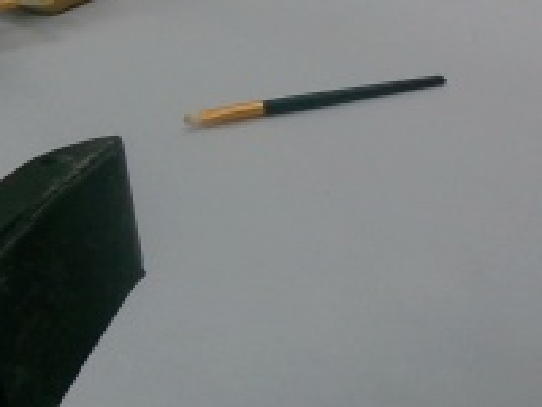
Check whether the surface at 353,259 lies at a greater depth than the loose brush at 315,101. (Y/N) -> N
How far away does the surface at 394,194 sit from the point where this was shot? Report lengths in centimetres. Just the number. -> 27.0
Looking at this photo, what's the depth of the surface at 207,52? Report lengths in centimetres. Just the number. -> 40.5
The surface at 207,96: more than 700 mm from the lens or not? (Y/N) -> N
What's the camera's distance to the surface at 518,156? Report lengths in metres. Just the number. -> 0.277
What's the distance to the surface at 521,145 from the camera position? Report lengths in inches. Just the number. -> 11.2
